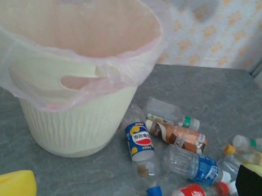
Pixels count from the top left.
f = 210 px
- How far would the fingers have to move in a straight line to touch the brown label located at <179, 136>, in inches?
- 17.6 in
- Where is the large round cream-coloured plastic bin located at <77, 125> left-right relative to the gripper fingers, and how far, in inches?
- left 3.9 in
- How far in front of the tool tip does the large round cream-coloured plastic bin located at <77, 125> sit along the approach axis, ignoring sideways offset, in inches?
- 8.9 in
